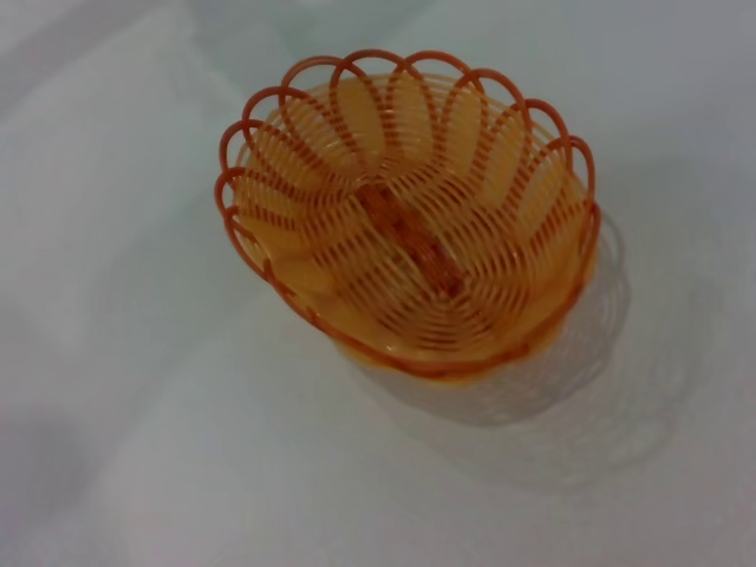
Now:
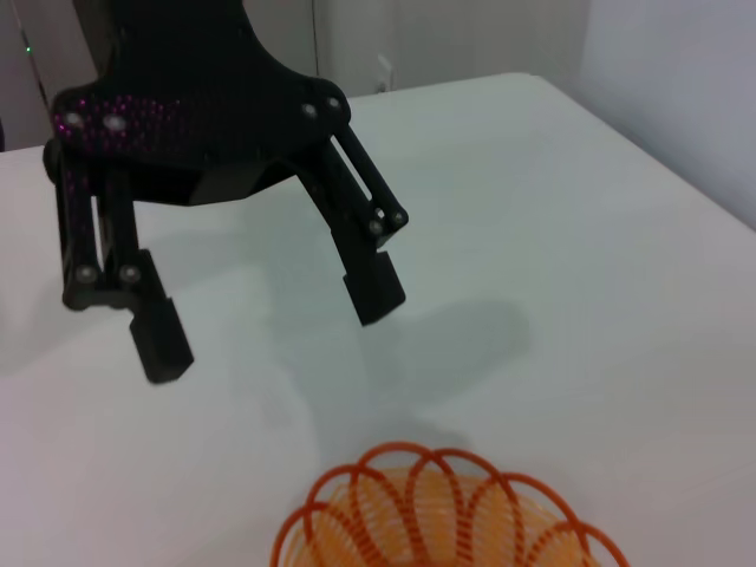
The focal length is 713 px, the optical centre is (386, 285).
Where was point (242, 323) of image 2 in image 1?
[172, 48]
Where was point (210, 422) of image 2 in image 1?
[164, 126]
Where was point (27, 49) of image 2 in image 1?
out of view
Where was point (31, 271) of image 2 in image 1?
out of view
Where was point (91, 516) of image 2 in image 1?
[82, 212]
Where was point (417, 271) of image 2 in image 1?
out of view
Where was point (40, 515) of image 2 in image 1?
[39, 222]
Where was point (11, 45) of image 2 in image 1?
out of view
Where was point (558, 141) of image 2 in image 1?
out of view
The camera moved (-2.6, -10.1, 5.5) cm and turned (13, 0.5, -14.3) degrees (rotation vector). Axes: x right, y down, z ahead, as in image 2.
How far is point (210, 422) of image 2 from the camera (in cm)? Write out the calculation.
Same point in image 1: (164, 126)
Lens distortion: small
With the camera's turn undone = (164, 126) rotated by (-13, -0.5, 14.3) degrees = (190, 240)
Disparity in y = 240 - 422 = -182 px
Pixels from centre = 240 - 285 = -45 px
Depth = (focal length * move down - pixels from centre * move ahead) / disparity = (713 * (-10.1) - (-45) * 5.5) / (-182) = (-7201.3 - (-247.5)) / (-182) = -6953.8 / (-182) = 38.2 cm
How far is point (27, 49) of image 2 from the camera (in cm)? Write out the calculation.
Same point in image 1: out of view, so can't triangulate
Estimated depth: about 170.9 cm
